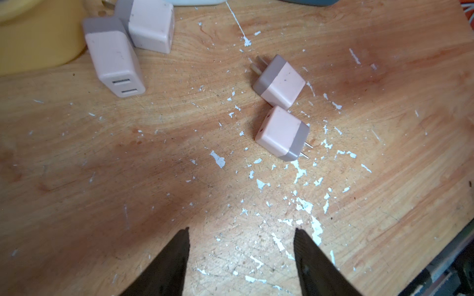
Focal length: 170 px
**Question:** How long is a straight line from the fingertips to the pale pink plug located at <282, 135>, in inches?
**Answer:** It's 4.1 inches.

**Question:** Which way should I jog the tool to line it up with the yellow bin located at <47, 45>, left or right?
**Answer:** Left.

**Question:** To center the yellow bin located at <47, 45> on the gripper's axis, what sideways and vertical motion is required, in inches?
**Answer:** You'd move 5.5 inches left and 3.7 inches up.

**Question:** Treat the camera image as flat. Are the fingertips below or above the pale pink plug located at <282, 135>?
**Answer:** The fingertips appear below the pale pink plug located at <282, 135> in the camera image.

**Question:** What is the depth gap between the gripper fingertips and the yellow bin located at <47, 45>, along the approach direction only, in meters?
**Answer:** 0.075 meters from the fingertips.

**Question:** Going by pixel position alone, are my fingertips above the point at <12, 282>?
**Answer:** Yes.

